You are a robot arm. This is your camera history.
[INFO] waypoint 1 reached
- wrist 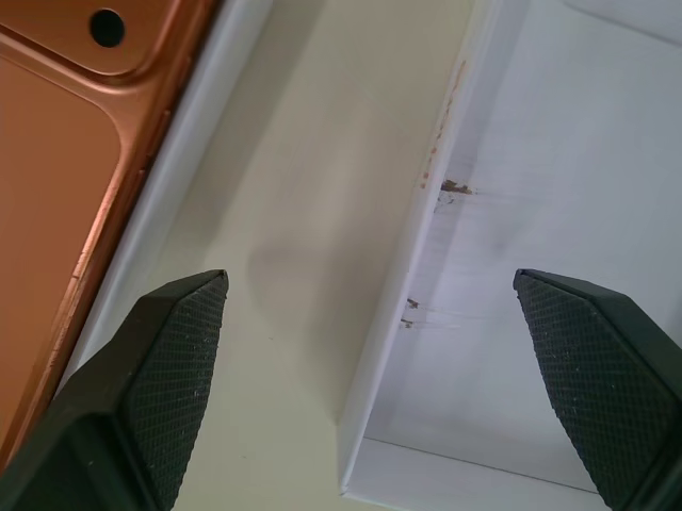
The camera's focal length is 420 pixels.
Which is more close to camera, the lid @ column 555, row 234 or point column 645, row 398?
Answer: point column 645, row 398
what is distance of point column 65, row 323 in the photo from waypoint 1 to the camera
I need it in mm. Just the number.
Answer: 88
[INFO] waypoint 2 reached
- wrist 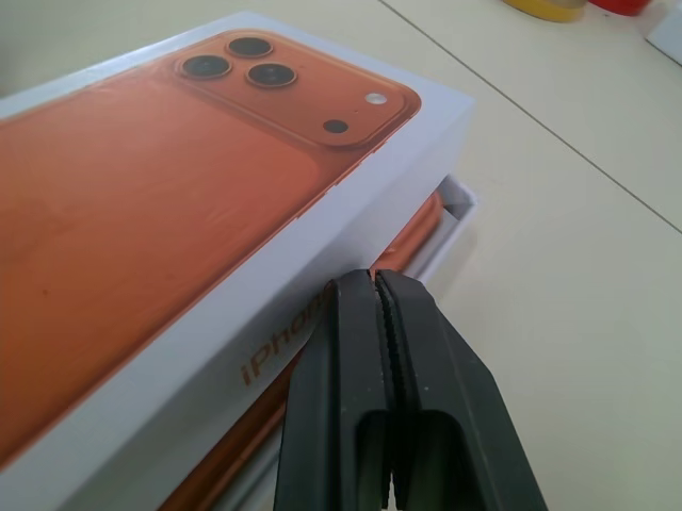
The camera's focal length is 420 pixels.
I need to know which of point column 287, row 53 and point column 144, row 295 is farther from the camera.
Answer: point column 287, row 53
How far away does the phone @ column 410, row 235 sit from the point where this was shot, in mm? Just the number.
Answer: 129
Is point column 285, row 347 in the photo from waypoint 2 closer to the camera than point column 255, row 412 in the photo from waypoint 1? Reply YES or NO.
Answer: YES.
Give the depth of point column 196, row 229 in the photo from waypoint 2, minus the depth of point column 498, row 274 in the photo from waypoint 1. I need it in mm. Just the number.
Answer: -40
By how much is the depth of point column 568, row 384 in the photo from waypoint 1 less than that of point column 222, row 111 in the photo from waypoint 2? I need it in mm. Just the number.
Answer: 28
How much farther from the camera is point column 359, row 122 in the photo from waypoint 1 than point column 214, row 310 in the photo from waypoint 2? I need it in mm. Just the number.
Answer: 40
